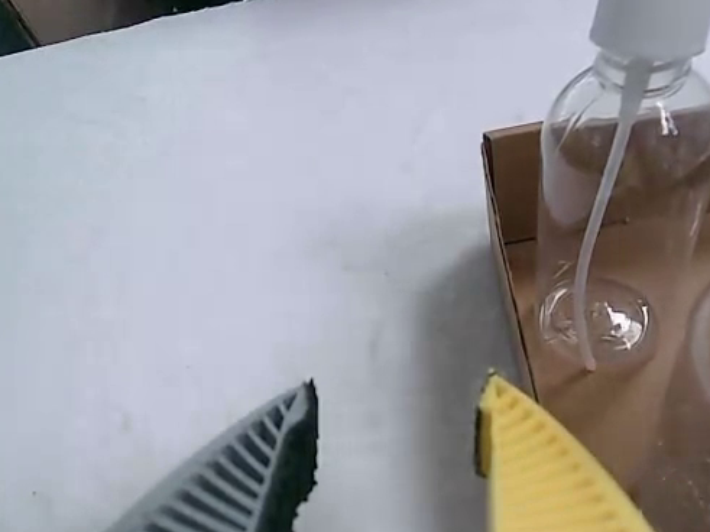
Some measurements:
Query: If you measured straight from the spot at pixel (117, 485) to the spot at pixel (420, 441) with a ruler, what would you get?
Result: Roughly 13.1 cm.
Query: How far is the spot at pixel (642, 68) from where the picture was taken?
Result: Roughly 16.7 cm.
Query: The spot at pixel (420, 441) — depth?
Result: Roughly 26.6 cm.
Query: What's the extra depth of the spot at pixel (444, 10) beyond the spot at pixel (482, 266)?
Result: Roughly 15.8 cm.
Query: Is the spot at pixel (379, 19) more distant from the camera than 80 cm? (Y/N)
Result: N.
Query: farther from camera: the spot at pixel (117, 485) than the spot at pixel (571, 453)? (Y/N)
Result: Y.
